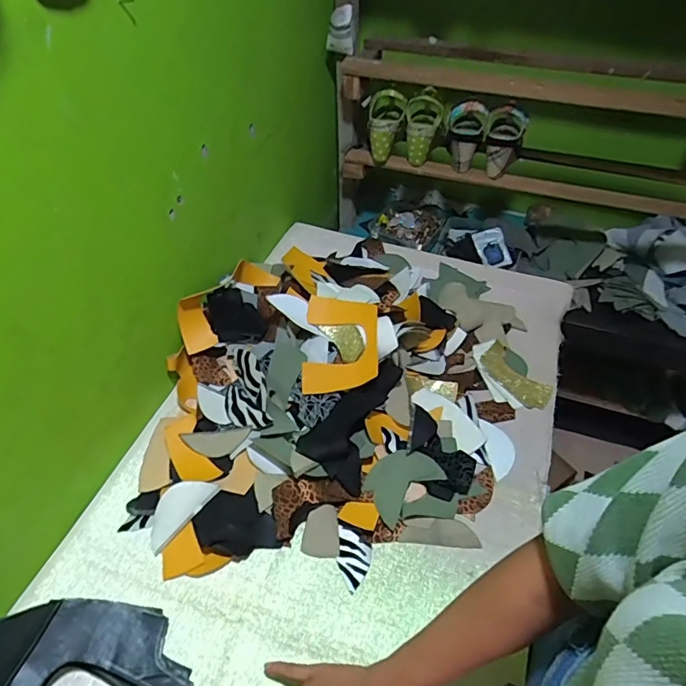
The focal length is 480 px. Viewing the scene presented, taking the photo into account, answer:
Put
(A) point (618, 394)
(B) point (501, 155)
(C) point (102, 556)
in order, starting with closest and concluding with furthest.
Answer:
(C) point (102, 556) → (B) point (501, 155) → (A) point (618, 394)

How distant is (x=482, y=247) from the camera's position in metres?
1.134

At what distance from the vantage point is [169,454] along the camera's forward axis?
70.4 cm

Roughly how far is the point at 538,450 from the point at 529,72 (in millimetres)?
651

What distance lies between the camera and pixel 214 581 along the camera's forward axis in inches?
23.88

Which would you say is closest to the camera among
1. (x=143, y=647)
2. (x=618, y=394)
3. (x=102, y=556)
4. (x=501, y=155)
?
(x=143, y=647)

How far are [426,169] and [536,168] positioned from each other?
231 mm

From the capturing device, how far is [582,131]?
1127 millimetres

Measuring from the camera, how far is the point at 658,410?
1331 mm

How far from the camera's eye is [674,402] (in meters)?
1.291

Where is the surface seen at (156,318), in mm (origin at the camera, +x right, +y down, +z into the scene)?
(-297, -38, 771)

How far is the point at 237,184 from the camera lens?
86.5 centimetres

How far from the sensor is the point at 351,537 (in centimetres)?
64.8

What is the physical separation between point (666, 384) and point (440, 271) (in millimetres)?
729

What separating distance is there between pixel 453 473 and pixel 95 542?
0.490 metres

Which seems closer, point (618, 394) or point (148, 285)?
point (148, 285)

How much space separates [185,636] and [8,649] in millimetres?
178

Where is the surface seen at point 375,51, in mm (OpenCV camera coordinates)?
(71, -636, 1054)

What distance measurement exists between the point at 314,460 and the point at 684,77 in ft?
2.941

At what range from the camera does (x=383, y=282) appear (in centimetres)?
83.8

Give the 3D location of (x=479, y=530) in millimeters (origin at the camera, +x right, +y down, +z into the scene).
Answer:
(186, 255, 657)

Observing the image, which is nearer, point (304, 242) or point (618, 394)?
point (304, 242)
